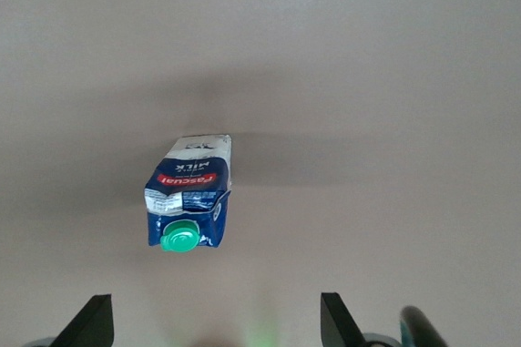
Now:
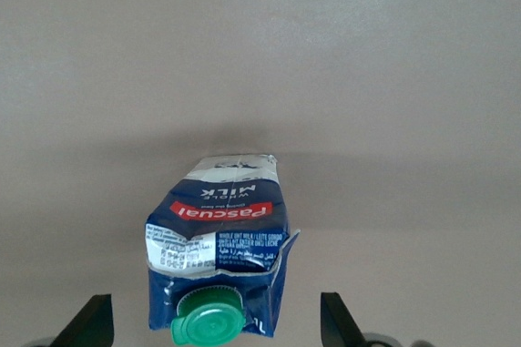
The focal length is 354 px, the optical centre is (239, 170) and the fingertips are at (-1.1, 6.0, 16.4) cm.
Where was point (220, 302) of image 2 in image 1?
[186, 228]
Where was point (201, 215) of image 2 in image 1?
[175, 182]
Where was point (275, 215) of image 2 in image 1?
[215, 181]
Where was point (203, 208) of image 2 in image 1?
[176, 177]
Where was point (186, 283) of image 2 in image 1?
[167, 218]
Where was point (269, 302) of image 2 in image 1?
[213, 228]
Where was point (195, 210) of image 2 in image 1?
[171, 179]
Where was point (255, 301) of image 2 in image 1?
[205, 227]
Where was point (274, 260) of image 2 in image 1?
[213, 205]
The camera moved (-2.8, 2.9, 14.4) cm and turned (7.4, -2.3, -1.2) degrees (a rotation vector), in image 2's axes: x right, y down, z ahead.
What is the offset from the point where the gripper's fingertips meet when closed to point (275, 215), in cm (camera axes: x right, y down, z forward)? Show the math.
Same point in image 1: (215, 181)
Lens distortion: small
With the camera's turn undone = (215, 181) rotated by (-7.4, 2.3, 1.2) degrees = (228, 227)
Shift in x = 228 - 275 = -47 px
Pixels from centre = 228 - 239 = -11 px
Depth = (focal length * move right - pixels from centre * move ahead) / shift = (354 * (-2.8) - (-11) * 14.4) / (-47) = (-991.2 - (-158.4)) / (-47) = -832.8 / (-47) = 17.7 cm
Right of the camera = (x - centre x) * depth / focal length = (275 - 239) * 17.7 / 354 = 1.8 cm
Down from the camera = (y - centre y) * depth / focal length = (215 - 170) * 17.7 / 354 = 2.2 cm
Offset = (right, down, depth) - fingertips = (1.8, 2.2, 17.7) - (-1.1, 6.0, 16.4) = (2.9, -3.8, 1.3) cm
If I closed now, would that point be between the fingertips? no
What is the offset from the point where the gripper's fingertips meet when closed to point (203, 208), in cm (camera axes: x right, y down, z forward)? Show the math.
Same point in image 1: (176, 177)
Lens distortion: small
With the camera's turn undone = (176, 177) rotated by (-7.4, 2.3, 1.2) degrees = (189, 222)
Shift in x = 189 - 203 = -14 px
Pixels from centre = 189 - 239 = -50 px
Depth = (focal length * move right - pixels from centre * move ahead) / shift = (354 * (-2.8) - (-50) * 14.4) / (-14) = (-991.2 - (-720)) / (-14) = -271.2 / (-14) = 19.4 cm
Right of the camera = (x - centre x) * depth / focal length = (203 - 239) * 19.4 / 354 = -2.0 cm
Down from the camera = (y - centre y) * depth / focal length = (208 - 170) * 19.4 / 354 = 2.1 cm
Offset = (right, down, depth) - fingertips = (-2.0, 2.1, 19.4) - (-1.1, 6.0, 16.4) = (-0.9, -3.9, 3.0) cm
If I closed now, would that point be between the fingertips? no
